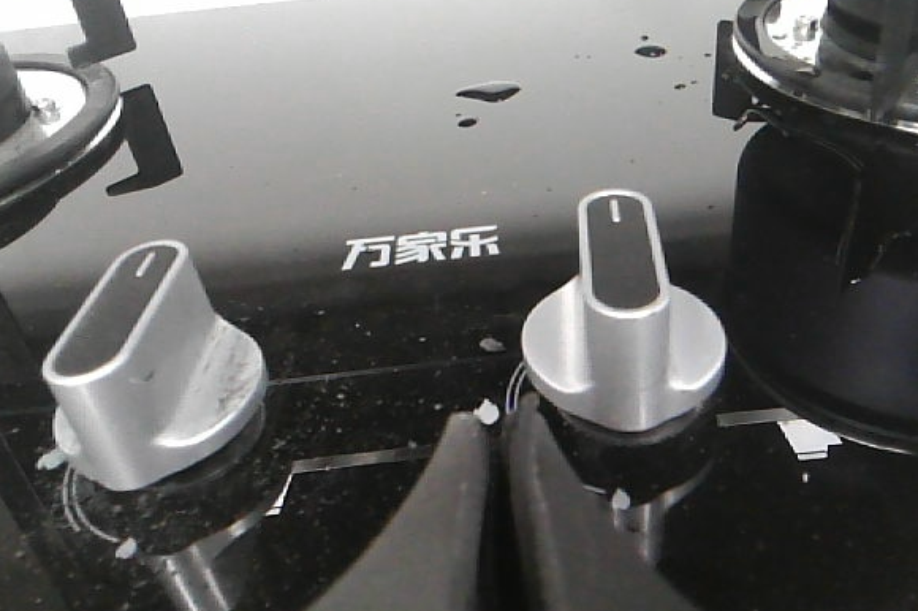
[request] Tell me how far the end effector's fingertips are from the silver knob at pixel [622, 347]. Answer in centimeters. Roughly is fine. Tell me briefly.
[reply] The silver knob at pixel [622, 347] lies roughly 4cm from the fingertips.
